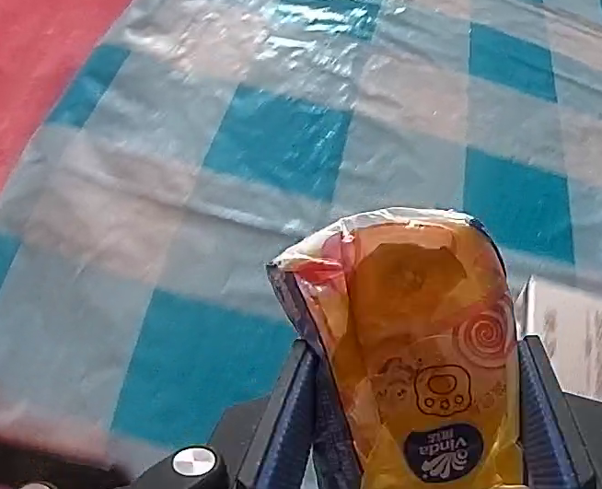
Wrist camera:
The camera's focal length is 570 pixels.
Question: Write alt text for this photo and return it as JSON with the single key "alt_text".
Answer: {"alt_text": "A gripper holding a yellow-orange Vinda packet above a shiny blue and white checked covering."}

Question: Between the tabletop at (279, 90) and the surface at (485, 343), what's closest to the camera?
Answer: the surface at (485, 343)

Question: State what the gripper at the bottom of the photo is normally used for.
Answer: It is normally used for grasping and holding objects.

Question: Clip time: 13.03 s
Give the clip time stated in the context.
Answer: 13.03 s

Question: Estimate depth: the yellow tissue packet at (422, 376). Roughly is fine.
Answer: about 11 centimeters

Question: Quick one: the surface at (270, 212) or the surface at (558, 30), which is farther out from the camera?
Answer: the surface at (558, 30)

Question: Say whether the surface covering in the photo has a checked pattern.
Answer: Yes, it has a checked pattern.

